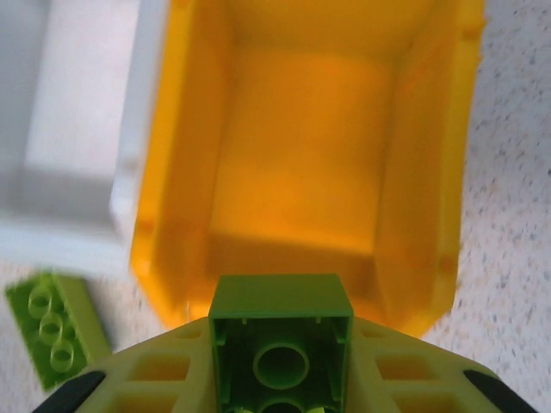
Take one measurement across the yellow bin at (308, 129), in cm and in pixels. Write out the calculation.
Actual size ≈ 11.8 cm
Edges: (148, 157), (463, 167)
Size in the image = √((463 - 148)² + (167 - 157)²) = 315 px
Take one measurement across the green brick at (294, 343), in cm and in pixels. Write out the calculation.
Actual size ≈ 2.9 cm
Edges: (212, 343), (348, 343)
Size in the image = 348 - 212 = 136 px
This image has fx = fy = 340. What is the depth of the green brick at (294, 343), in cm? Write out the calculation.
Distance = focal length · actual size / size in the image = 340 · 2.9 / 136 = 7.2 cm
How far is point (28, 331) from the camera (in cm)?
18.5
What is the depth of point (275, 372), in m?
0.078
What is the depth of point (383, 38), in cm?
17.6
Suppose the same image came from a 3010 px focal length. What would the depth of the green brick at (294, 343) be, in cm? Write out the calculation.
Distance = focal length · actual size / size in the image = 3010 · 2.9 / 136 = 64.2 cm
